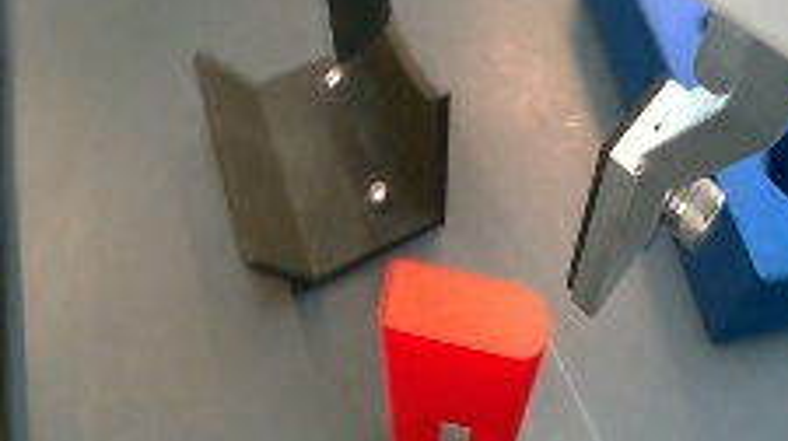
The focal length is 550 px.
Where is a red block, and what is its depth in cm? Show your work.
Position in the image: (464, 348)
Edge pixels: (386, 355), (529, 391)
Apparent span = √((529 − 386)² + (391 − 355)²) = 147 px
Actual span ≈ 4.8 cm
Distance = focal length × actual span / apparent span = 550 × 4.8 / 147 = 18.0 cm
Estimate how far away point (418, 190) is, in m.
0.311
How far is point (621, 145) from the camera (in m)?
0.117
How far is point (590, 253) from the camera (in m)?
0.135
